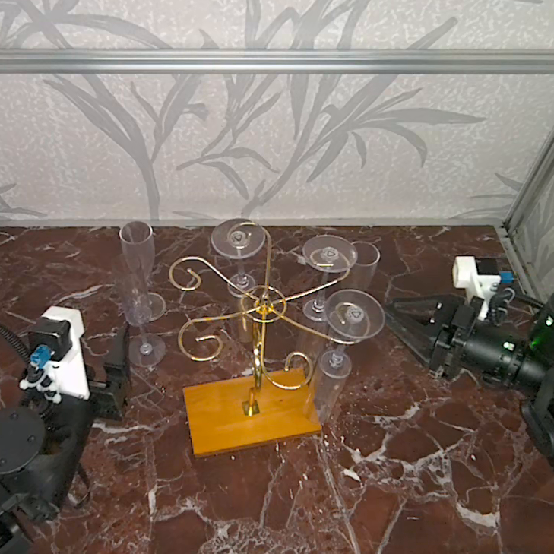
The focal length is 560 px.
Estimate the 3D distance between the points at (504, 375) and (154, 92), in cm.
75.4
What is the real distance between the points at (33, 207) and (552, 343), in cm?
104.4
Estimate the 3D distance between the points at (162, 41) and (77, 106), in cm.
21.0
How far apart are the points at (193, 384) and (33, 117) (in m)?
0.59
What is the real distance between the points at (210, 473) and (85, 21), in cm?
76.8
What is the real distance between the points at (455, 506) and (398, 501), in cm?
8.6
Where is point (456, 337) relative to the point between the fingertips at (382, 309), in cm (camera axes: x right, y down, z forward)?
5.2, 2.3, -8.8
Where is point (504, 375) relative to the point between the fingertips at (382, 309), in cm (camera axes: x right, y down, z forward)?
10.7, 6.4, -7.9
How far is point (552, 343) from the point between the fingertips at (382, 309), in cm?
18.5
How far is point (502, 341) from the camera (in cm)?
59.9
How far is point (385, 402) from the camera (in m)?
0.97
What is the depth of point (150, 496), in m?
0.86
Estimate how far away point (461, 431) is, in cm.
93.7
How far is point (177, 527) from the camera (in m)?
0.84
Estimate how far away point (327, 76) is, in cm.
101.6
